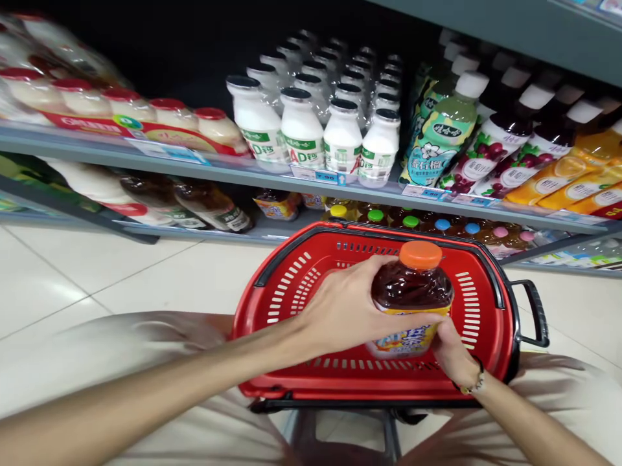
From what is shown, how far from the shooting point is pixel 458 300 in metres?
0.44

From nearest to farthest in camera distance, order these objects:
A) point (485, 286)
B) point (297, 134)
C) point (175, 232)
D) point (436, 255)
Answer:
1. point (436, 255)
2. point (297, 134)
3. point (485, 286)
4. point (175, 232)

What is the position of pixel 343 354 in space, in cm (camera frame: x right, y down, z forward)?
(6.7, 33.9, 44.8)

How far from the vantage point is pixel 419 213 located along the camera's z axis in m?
0.54

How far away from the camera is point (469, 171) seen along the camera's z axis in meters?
0.24

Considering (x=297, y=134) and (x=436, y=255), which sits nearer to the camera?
(x=436, y=255)

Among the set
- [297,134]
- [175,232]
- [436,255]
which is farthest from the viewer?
[175,232]

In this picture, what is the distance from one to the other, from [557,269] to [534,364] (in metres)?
0.66

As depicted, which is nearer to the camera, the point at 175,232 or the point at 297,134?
the point at 297,134

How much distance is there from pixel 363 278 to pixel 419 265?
0.06m

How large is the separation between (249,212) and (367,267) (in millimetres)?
568

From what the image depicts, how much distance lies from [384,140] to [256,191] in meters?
0.44

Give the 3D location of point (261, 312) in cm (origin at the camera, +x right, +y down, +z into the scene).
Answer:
(-7.6, 18.4, 42.8)

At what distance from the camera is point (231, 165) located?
386mm

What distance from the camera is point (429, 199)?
1.041 feet

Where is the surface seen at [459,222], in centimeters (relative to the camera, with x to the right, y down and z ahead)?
(42.2, -4.1, 50.6)

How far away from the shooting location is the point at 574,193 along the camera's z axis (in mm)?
209

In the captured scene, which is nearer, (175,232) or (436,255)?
(436,255)

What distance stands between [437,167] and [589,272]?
1088 mm

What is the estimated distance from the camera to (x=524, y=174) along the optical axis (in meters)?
0.21

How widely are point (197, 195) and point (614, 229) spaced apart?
0.91m

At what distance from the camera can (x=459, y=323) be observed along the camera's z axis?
1.387 feet

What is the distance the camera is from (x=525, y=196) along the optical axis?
25.2 cm
